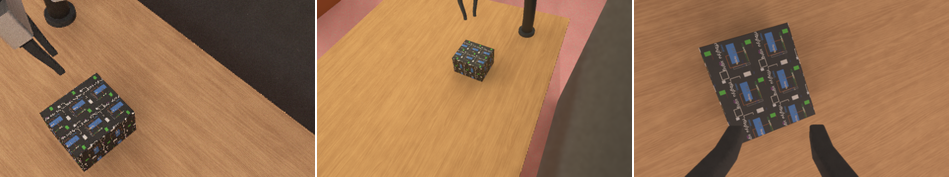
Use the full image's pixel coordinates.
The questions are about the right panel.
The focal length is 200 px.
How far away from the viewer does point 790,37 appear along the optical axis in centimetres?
31.5

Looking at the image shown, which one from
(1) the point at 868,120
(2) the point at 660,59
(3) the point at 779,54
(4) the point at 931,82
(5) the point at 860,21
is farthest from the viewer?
(4) the point at 931,82

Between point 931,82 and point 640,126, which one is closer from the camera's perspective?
point 640,126

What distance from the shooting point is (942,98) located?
1.751 ft

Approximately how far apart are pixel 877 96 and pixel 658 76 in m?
0.458

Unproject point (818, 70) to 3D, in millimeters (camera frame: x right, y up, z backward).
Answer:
(58, 40, -438)

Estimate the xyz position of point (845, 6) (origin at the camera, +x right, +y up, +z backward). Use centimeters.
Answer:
(11.8, 17.8, -43.9)

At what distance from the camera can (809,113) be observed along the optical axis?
13.23 inches

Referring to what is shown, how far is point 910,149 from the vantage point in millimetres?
523

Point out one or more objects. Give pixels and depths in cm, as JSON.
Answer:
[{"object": "box", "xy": [759, 80], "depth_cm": 31.0}]

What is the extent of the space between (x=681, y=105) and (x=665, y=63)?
81 millimetres

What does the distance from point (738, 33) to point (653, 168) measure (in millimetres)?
299

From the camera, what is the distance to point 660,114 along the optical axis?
1.212ft

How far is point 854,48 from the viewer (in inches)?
17.89

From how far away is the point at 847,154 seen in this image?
478mm

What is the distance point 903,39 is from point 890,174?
0.338 meters

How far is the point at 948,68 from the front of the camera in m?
0.528

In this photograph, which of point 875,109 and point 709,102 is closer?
point 709,102
